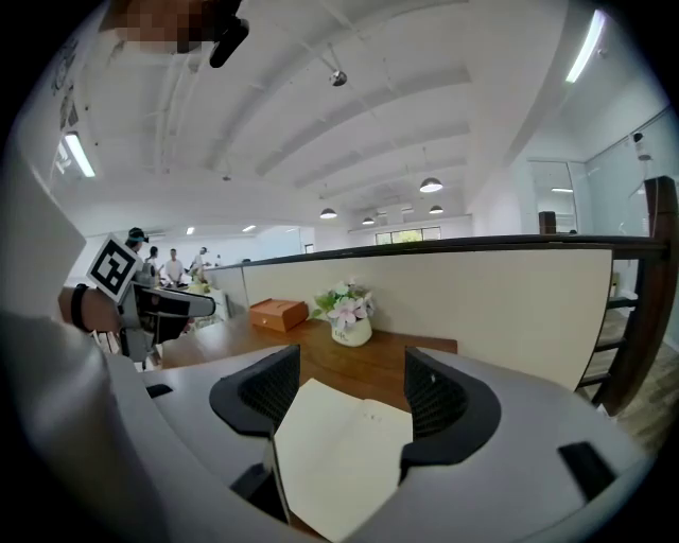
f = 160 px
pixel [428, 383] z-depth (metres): 0.06
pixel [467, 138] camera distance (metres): 2.42
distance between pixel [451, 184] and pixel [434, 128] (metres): 2.23
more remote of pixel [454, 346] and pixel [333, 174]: pixel [333, 174]
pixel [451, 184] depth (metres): 4.13
